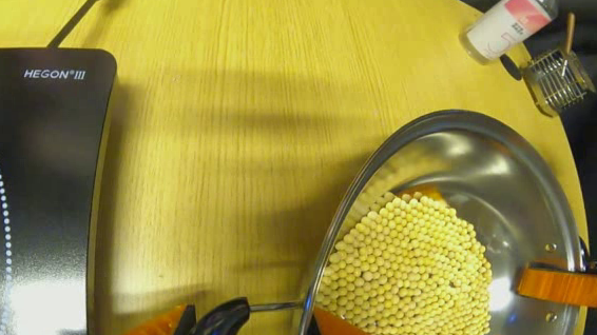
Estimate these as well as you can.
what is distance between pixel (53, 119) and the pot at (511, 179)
27.9cm
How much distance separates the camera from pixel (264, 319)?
17.2cm
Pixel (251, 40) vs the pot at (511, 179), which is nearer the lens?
The pot at (511, 179)
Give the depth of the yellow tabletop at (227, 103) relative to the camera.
21.5cm
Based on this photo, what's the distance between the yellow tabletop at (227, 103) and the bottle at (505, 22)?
34.8cm
